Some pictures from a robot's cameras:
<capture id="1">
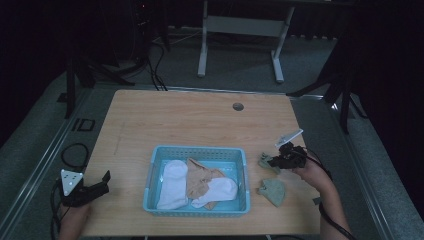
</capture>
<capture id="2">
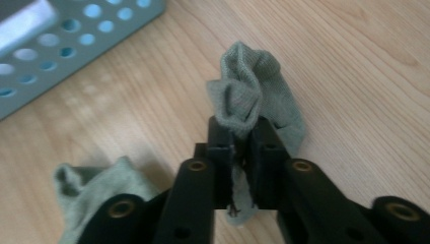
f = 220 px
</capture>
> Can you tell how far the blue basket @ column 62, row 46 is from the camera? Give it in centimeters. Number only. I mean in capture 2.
13
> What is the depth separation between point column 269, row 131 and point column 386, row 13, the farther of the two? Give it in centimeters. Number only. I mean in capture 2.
8
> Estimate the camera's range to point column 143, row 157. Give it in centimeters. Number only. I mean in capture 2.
15
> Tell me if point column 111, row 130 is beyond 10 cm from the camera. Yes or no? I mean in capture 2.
Yes
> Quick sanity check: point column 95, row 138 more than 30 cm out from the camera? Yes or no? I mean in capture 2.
No
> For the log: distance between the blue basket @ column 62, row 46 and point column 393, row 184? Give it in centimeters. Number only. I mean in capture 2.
23
